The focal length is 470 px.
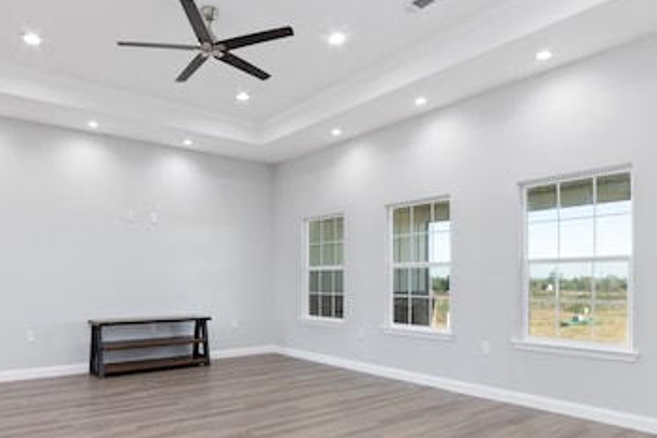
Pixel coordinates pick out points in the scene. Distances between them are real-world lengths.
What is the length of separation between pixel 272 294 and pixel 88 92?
397 centimetres

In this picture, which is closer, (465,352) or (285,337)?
(465,352)

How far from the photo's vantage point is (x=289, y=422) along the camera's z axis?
367cm

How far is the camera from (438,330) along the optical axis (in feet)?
17.6

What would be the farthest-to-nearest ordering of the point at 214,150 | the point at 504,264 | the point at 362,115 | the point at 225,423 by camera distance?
the point at 214,150, the point at 362,115, the point at 504,264, the point at 225,423

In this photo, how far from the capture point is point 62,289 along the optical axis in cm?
537

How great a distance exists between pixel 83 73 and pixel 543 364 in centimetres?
543

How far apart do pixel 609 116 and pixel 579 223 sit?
89 cm

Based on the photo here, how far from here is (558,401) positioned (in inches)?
168

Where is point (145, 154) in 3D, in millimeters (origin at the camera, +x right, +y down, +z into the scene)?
(-2565, -861, 6381)

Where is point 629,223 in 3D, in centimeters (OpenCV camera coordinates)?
(238, 9, 422)

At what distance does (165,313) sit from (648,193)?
214 inches

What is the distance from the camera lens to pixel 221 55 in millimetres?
3955

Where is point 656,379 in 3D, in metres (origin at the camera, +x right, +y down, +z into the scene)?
(2.45, 1.26, 3.84)

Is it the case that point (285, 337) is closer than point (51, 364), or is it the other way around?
point (51, 364)

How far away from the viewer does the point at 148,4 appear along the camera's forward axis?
3.84m

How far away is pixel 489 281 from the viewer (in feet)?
16.2

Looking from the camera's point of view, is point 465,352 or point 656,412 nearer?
point 656,412

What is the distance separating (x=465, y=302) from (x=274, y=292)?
3.42 meters

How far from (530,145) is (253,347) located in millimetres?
4669

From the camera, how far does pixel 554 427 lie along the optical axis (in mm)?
3823

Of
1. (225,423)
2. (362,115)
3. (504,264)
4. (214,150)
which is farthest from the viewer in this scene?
(214,150)

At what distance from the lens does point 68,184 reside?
5609 mm
